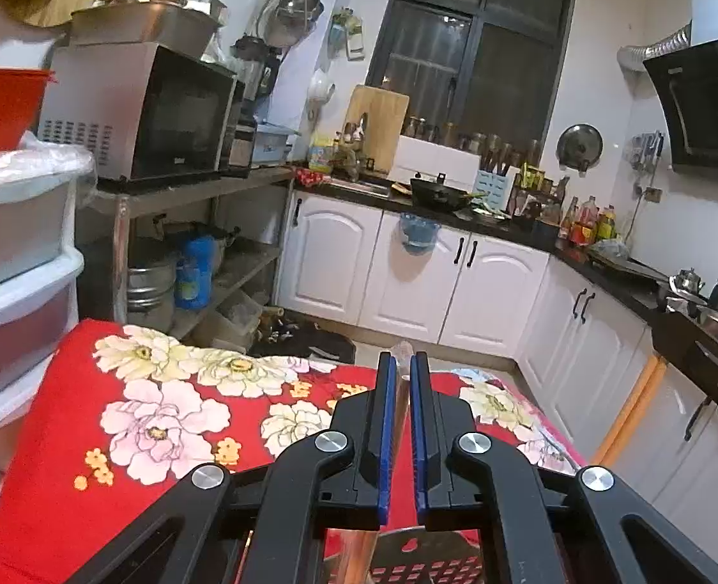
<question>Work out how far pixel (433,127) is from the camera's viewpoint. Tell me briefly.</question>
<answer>Pixel (433,127) appears at a camera distance of 85.5 inches.</answer>
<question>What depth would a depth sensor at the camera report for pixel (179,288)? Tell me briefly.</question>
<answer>The range from the camera to pixel (179,288) is 39.3 inches.</answer>
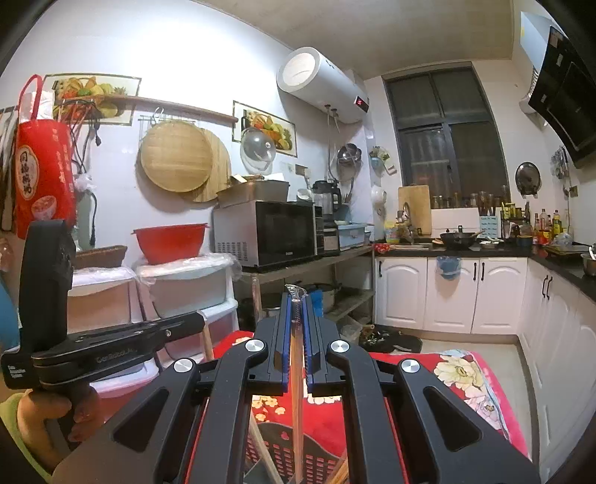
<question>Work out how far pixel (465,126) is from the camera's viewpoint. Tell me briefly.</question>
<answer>Pixel (465,126) appears at a camera distance of 63.3 inches.</answer>
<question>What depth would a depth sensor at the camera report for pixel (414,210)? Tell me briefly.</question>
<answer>The range from the camera to pixel (414,210) is 76.5 inches.</answer>
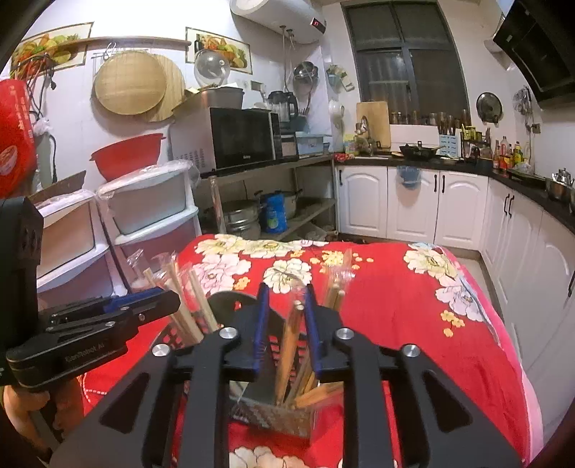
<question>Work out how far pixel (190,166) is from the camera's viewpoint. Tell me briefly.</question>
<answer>Pixel (190,166) appears at a camera distance of 26.8 inches.</answer>
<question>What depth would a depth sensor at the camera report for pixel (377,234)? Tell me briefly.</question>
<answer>The range from the camera to pixel (377,234) is 67.8 inches.</answer>
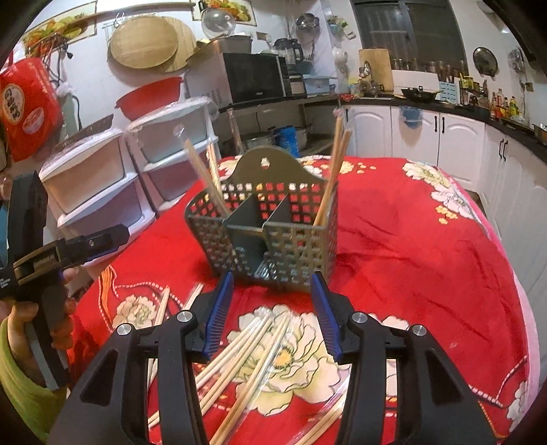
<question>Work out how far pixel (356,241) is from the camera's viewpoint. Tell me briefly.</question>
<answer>Pixel (356,241) appears at a camera distance of 11.6 inches.</answer>
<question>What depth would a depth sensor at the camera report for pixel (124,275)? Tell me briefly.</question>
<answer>The range from the camera to pixel (124,275) is 13.3 inches.</answer>
